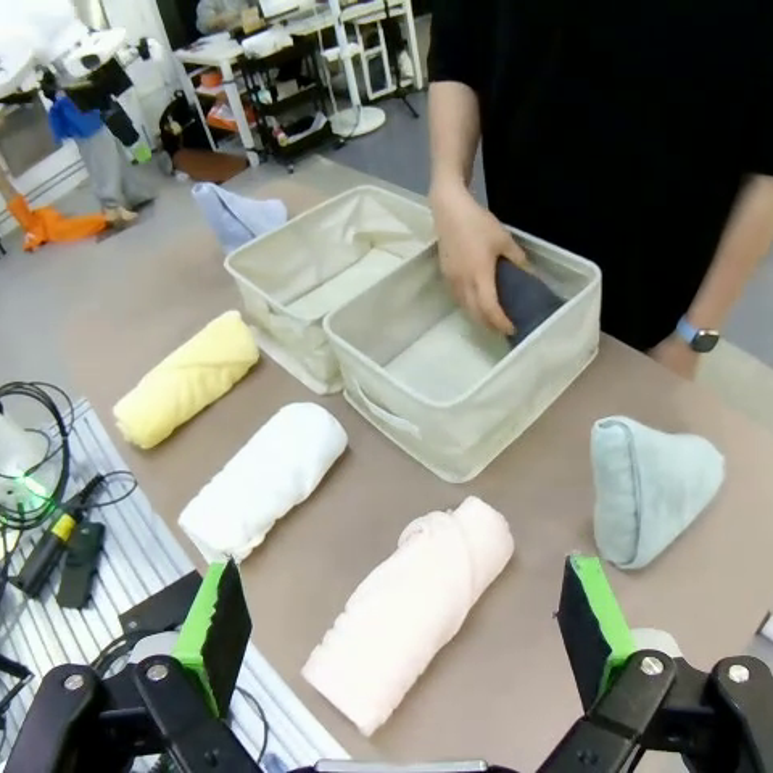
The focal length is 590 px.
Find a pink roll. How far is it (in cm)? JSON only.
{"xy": [409, 619], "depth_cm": 49.5}
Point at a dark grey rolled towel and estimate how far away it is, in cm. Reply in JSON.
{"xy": [525, 297], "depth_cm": 68.6}
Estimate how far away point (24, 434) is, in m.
0.89
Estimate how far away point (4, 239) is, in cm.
335.4
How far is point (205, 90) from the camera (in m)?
3.06
